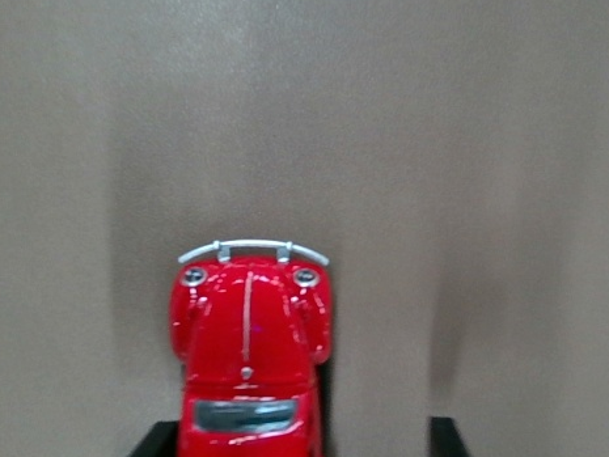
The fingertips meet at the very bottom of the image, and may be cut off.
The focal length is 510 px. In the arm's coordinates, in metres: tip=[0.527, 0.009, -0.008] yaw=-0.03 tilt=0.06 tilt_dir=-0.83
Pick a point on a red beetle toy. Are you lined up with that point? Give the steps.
Red beetle toy: pixel (250, 397)
Going straight down, the gripper lands at: (307, 437)
Gap right in the image: about -0.014 m
Gap up in the image: about 0.027 m
Image right, in the arm's axes = (cos(yaw), sin(yaw)) = (cos(-0.03), sin(-0.03)) = (1.000, -0.030)
Image up, in the arm's axes = (-sin(yaw), cos(yaw)) = (0.030, 1.000)
Move = gap right * image right + gap up * image up = -0.014 * (1.000, -0.030) + 0.027 * (0.030, 1.000) = (-0.013, 0.027) m
New position = tip + move = (0.527, 0.009) + (-0.013, 0.027) = (0.514, 0.036) m
Length of the move = sqrt((-0.013)^2 + 0.027^2) = 0.030 m
Lined up (within 0.02 m)? 0.030 >= 0.02, so no
